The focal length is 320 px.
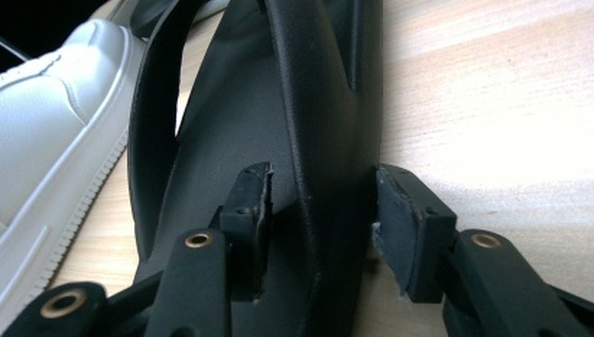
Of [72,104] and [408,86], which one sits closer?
[408,86]

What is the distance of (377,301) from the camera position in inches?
3.80

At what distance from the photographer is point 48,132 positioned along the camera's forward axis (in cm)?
20.8

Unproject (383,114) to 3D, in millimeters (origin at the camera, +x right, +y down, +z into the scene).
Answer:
(37, -23, 134)

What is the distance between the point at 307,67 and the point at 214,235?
0.04m

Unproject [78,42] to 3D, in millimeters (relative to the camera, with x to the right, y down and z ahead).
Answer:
(-184, -106, 261)

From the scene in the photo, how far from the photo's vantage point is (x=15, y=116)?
197 millimetres

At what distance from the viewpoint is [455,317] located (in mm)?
66

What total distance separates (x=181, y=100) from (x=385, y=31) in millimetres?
157

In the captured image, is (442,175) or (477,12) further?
(477,12)

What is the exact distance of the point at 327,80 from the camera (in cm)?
8.0

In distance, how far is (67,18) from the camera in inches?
50.86

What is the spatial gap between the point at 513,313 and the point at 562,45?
10.6 cm

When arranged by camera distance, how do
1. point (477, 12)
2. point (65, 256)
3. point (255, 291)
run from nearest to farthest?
point (255, 291), point (477, 12), point (65, 256)

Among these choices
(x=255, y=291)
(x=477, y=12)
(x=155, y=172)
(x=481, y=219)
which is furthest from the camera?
(x=155, y=172)

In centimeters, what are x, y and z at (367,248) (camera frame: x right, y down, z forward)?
(2.1, 2.4, 9.3)

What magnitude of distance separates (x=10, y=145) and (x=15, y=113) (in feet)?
0.07

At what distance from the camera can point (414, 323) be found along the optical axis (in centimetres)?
9.3

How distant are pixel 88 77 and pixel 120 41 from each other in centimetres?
5.4

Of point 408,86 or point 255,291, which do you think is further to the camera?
point 408,86

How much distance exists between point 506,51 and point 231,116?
4.79 inches

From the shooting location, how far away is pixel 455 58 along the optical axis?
12.8 cm

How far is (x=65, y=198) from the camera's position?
21.2 centimetres
